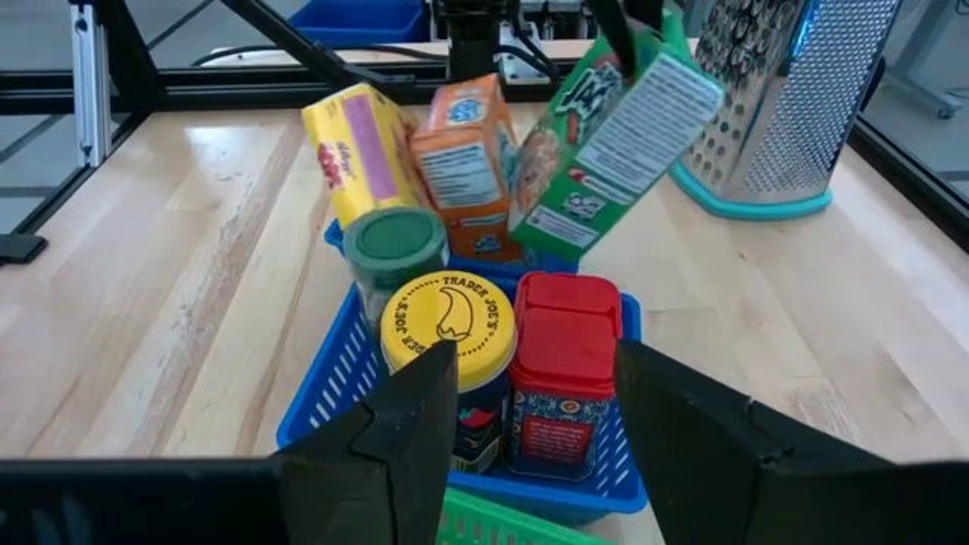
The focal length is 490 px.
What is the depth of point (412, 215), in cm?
22.1
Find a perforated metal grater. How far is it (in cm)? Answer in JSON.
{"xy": [789, 50], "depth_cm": 31.7}
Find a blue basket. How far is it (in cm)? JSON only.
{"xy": [348, 370], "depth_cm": 24.9}
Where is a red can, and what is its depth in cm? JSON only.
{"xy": [567, 303], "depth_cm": 21.6}
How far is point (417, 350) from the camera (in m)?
0.168
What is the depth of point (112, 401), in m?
0.279
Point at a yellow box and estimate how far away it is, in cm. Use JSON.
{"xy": [358, 126], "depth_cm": 25.1}
